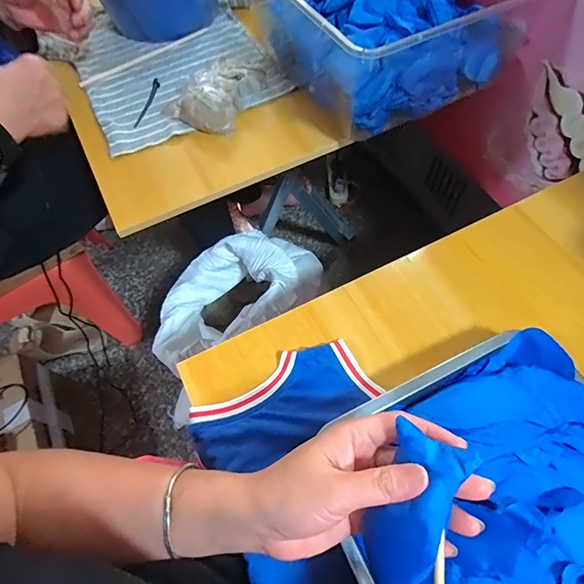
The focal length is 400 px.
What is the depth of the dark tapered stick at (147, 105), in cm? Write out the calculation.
Edges: (157, 78), (135, 128)
Physical size ≈ 8.0 cm
Apparent size = √((157 - 135)² + (128 - 78)²) = 55 px
Depth = focal length × physical size / apparent size = 400 × 8.0 / 55 = 58.2 cm
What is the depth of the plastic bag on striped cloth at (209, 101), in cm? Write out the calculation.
Edges: (238, 59), (192, 128)
Physical size ≈ 11.8 cm
Apparent size = √((238 - 192)² + (128 - 59)²) = 83 px
Depth = focal length × physical size / apparent size = 400 × 11.8 / 83 = 56.9 cm
